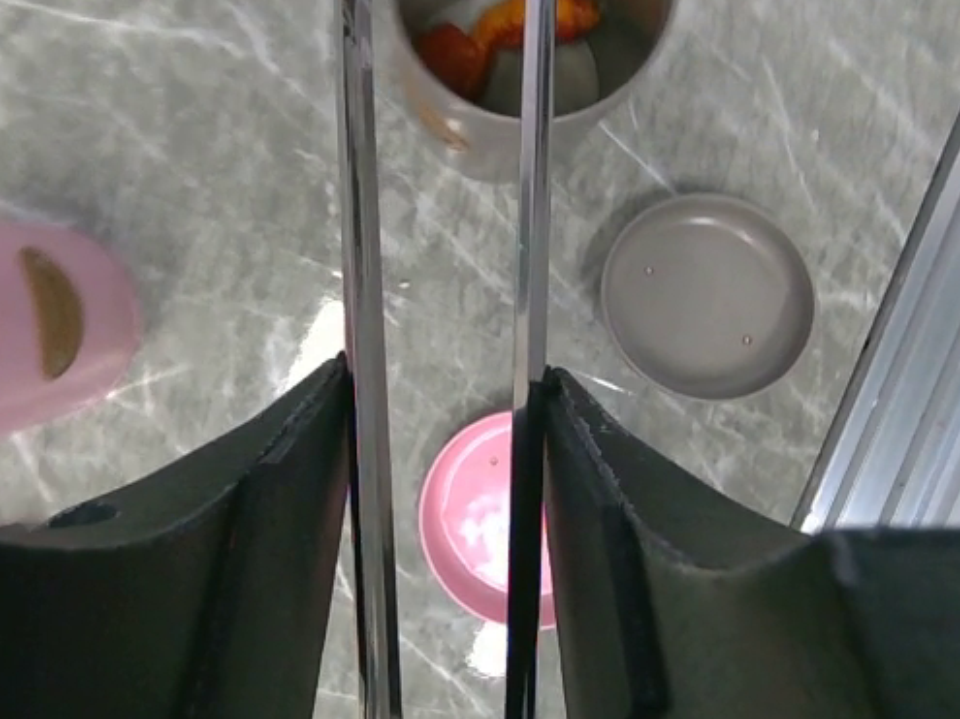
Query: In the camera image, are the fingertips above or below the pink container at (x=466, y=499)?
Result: above
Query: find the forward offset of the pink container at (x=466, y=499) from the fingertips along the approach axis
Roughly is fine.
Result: 0.09 meters
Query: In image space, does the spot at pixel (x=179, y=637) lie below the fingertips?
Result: yes
